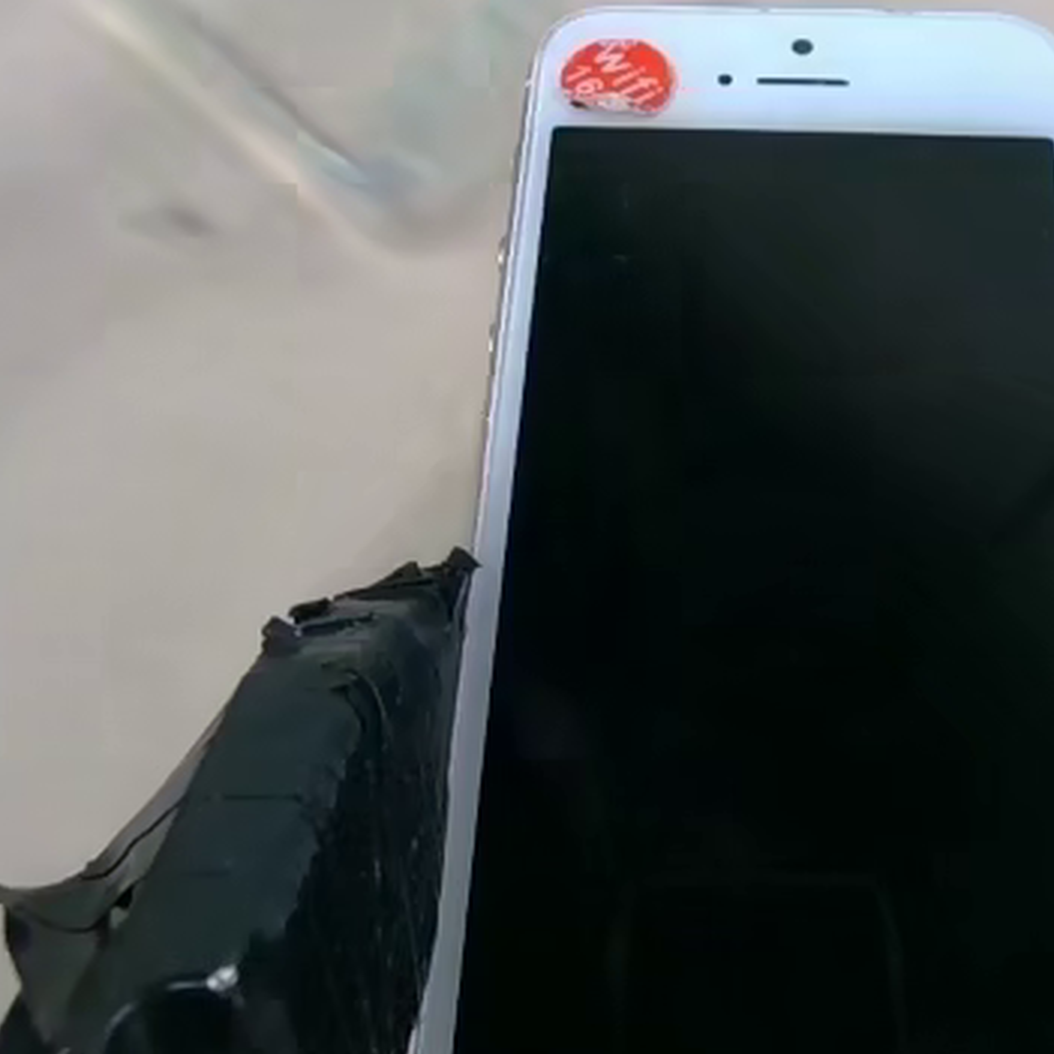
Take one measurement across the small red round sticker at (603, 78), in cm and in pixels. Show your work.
Actual span ≈ 1.3 cm
Opposite edges: (557, 78), (674, 78)
Span in the image = 674 − 557 = 117 px
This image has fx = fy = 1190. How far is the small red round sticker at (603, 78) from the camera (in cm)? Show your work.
Depth = focal length × actual span ÷ span in the image = 1190 × 1.3 ÷ 117 = 13.2 cm
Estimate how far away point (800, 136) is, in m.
0.122
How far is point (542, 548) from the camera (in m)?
0.105
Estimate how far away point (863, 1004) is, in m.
0.086
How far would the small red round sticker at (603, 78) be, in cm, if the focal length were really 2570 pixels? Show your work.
Depth = focal length × actual span ÷ span in the image = 2570 × 1.3 ÷ 117 = 28.6 cm
